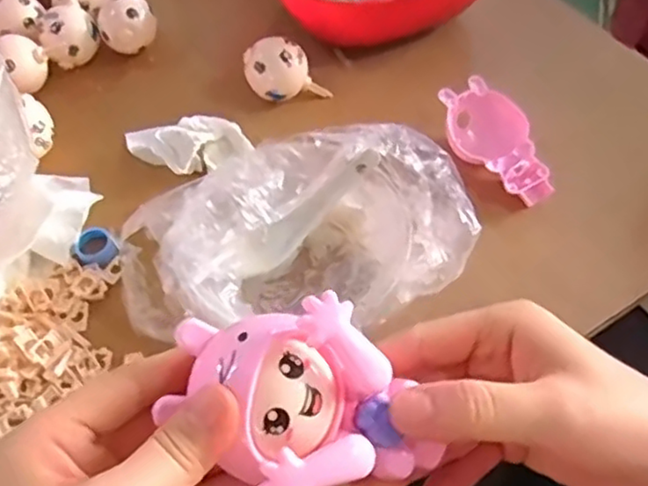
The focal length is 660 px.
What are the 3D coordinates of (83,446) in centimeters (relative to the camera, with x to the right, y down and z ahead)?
(-8.1, 6.9, 22.0)

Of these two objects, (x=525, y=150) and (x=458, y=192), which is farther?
(x=525, y=150)

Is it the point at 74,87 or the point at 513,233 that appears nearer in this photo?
the point at 513,233

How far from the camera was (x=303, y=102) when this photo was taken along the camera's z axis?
21.09 inches

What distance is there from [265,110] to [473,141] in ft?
0.538

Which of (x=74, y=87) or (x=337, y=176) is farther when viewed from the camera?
(x=74, y=87)

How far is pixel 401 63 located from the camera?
22.40 inches

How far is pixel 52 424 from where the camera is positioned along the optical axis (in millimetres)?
218

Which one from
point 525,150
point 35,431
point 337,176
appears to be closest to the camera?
point 35,431

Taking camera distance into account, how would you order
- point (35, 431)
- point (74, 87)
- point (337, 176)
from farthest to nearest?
point (74, 87)
point (337, 176)
point (35, 431)

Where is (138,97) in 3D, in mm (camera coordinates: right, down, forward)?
(-154, -121, 542)

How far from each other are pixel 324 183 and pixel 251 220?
2.31 inches

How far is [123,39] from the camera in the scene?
1.784 feet

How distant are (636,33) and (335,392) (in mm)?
746

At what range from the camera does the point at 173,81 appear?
55.0 cm

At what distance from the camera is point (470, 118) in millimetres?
504

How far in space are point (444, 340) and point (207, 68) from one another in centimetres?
37.9

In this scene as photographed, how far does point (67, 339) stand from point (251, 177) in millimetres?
156

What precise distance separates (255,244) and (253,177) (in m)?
0.055

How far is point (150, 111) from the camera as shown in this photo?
1.745 feet

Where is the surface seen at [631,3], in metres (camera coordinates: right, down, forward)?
(0.373, -0.291, 0.816)

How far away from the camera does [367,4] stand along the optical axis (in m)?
0.500

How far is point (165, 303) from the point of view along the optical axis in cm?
41.0
